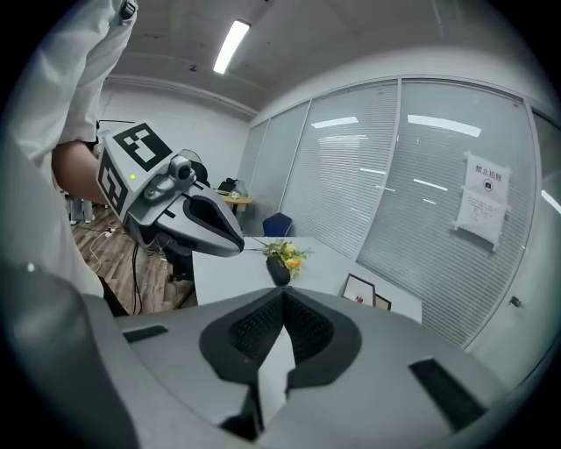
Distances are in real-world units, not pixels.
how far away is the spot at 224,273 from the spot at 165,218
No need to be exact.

Looks like 43cm.

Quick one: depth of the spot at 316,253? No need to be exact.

It's roughly 91cm from the lens.

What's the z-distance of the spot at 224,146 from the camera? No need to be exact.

Looks like 296cm.

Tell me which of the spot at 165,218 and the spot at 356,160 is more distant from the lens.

The spot at 356,160 is the more distant one.

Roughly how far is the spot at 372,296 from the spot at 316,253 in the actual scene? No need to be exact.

approx 51cm

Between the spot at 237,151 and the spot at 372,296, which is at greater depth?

The spot at 237,151, I'd say.

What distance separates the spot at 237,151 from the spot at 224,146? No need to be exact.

Estimated: 37cm.

